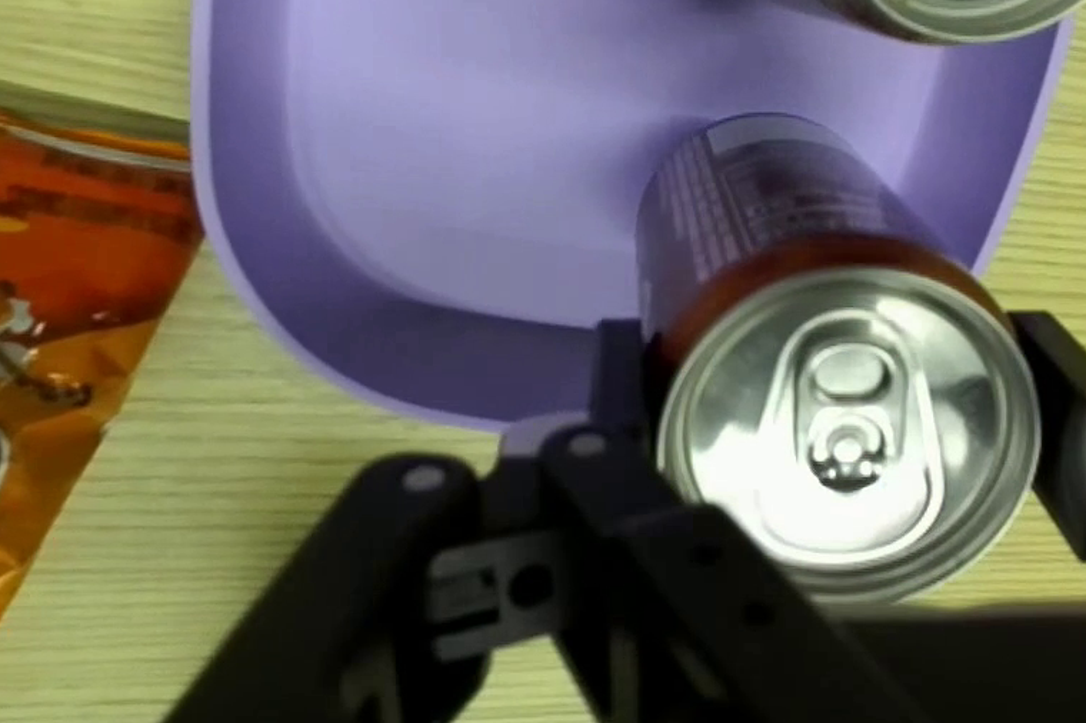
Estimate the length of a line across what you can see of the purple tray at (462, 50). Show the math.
True span: about 18.6 cm
Edge pixels: (193, 94), (1049, 94)
Span in pixels = 1049 - 193 = 856 px
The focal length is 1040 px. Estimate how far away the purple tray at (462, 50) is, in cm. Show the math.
Distance = focal length * true span / span in pixels = 1040 * 18.6 / 856 = 22.6 cm
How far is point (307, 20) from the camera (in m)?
0.229
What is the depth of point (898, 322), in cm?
14.5
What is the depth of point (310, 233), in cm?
24.2
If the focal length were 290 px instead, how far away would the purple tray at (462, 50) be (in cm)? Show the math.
Distance = focal length * true span / span in pixels = 290 * 18.6 / 856 = 6.3 cm
